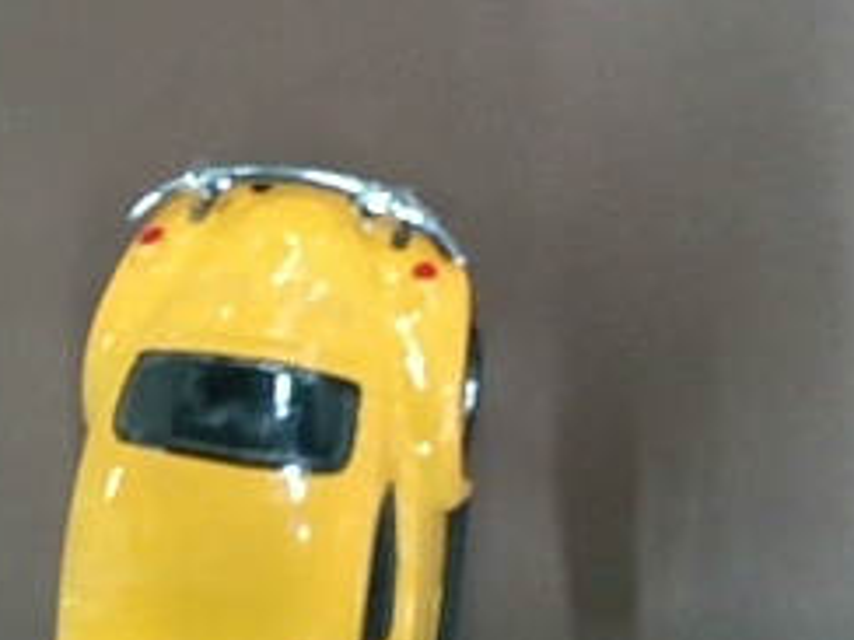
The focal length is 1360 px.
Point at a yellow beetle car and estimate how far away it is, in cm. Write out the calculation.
Position in the image: (281, 361)
Edge pixels: (65, 571), (449, 605)
Size in the image = √((449 − 65)² + (605 − 571)²) = 386 px
Actual size ≈ 4.4 cm
Distance = focal length × actual size ÷ size in the image = 1360 × 4.4 ÷ 386 = 15.5 cm
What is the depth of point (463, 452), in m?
0.160
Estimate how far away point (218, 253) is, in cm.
14.8
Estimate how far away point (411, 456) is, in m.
0.147
